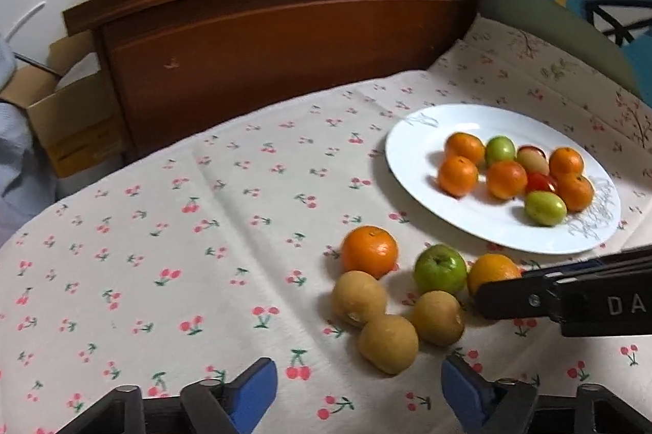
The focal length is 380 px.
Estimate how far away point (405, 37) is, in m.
0.41
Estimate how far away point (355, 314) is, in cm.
19.2
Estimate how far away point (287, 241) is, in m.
0.24
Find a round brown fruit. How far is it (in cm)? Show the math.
Position in the image: (359, 298)
Endpoints: (334, 286), (385, 312)
Span in the image = √((385 − 334)² + (312 − 286)²) = 57 px
Real span ≈ 2.9 cm
Distance from the camera = focal length × real span ÷ span in the image = 380 × 2.9 ÷ 57 = 19.3 cm
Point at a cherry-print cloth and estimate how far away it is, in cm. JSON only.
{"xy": [196, 263], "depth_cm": 22.9}
